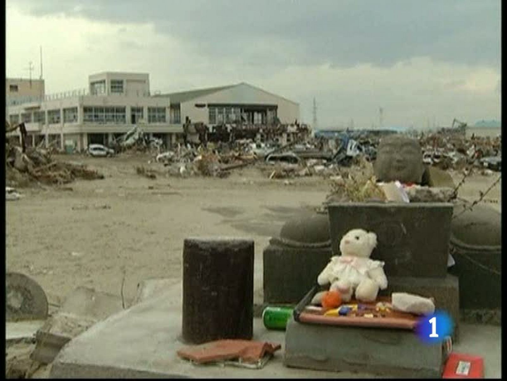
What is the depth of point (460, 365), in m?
4.984
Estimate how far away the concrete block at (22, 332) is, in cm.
693.4
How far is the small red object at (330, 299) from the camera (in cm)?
537.5
